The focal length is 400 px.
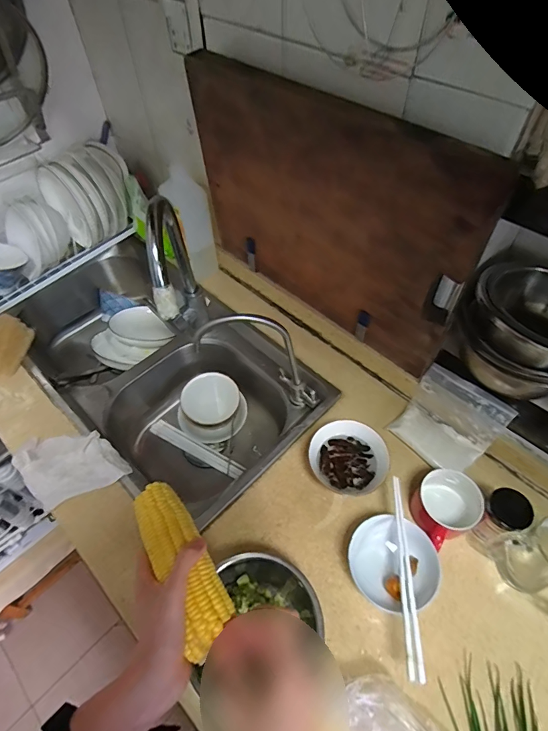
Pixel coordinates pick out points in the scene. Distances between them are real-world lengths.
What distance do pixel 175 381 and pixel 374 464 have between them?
1.599ft

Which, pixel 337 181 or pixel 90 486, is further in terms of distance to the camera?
pixel 90 486

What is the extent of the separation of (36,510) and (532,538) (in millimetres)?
1124

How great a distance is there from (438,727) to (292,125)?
768 mm

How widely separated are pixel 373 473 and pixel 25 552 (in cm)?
102.5

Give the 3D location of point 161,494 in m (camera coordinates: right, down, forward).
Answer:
(-0.124, 0.141, 0.442)

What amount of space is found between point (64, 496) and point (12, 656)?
2.950 feet

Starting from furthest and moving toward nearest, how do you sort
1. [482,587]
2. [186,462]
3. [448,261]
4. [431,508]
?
[186,462], [431,508], [482,587], [448,261]

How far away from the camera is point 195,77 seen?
0.597 m

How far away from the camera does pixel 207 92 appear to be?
60.4 cm

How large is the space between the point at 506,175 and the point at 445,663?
1.933 ft

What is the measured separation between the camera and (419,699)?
0.507 m

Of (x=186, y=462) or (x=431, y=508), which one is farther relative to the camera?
(x=186, y=462)

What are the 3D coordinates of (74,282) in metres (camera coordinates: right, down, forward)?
(-0.509, -0.213, 1.032)

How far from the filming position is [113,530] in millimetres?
630

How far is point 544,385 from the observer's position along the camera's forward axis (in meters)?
0.589

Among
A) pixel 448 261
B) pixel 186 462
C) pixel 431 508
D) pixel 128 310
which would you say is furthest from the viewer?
pixel 128 310

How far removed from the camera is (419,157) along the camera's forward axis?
0.423 meters

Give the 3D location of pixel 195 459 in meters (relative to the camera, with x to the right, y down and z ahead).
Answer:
(-0.164, 0.197, 0.851)

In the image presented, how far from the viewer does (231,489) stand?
0.672 metres

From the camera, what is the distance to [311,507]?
0.653m

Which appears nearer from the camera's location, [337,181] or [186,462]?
[337,181]

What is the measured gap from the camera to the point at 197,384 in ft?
3.078
